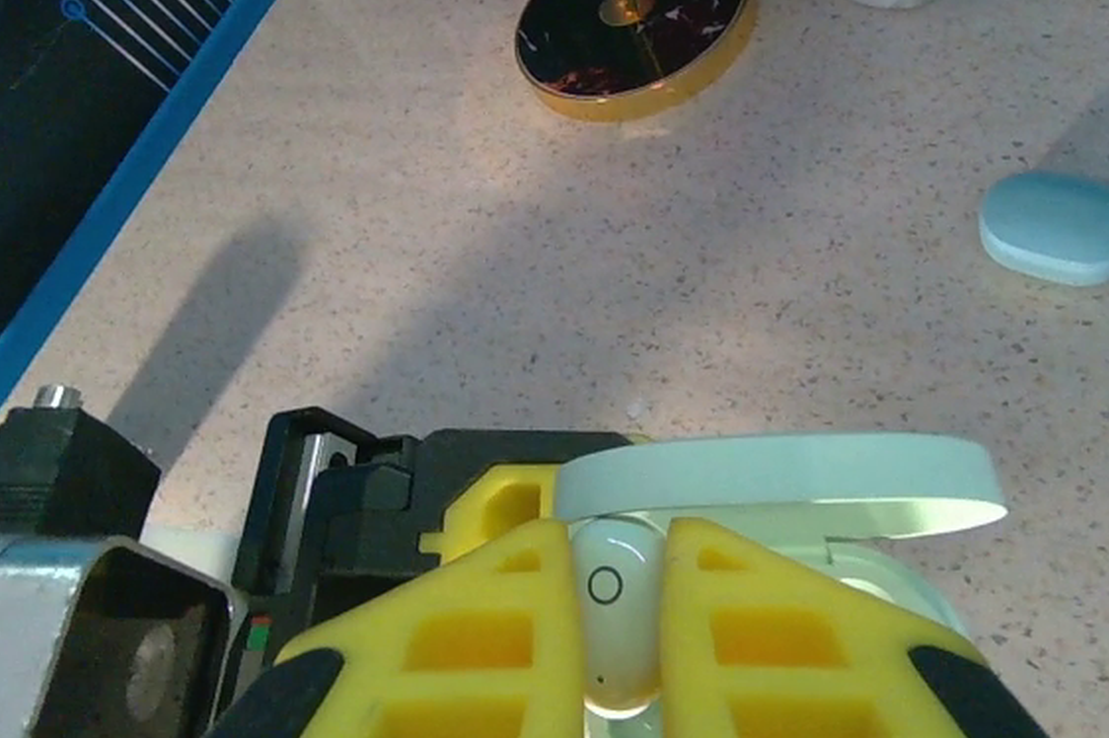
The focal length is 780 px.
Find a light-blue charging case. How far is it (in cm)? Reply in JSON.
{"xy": [1056, 227], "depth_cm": 31.0}
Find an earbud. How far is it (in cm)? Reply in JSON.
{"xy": [618, 553], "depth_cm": 8.7}
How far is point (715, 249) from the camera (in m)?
0.393
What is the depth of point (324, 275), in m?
0.484
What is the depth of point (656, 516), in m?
0.092
